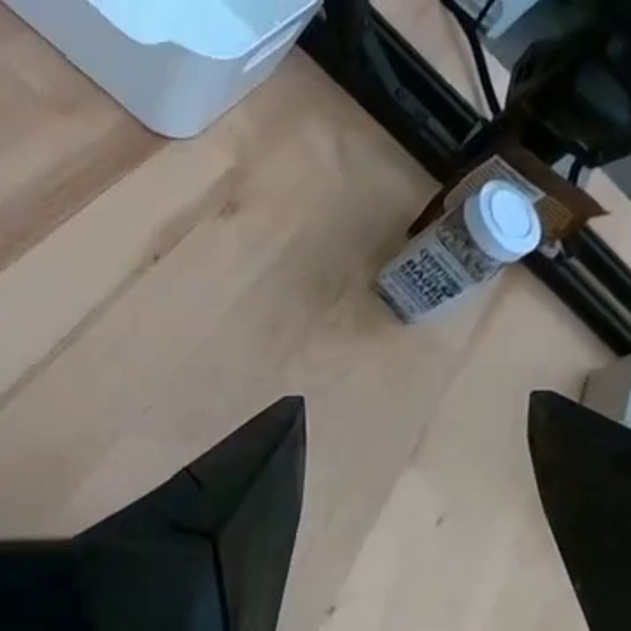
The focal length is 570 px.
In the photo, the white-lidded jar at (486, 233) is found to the right of the gripper.
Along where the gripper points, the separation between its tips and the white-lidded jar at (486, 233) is 198 mm.
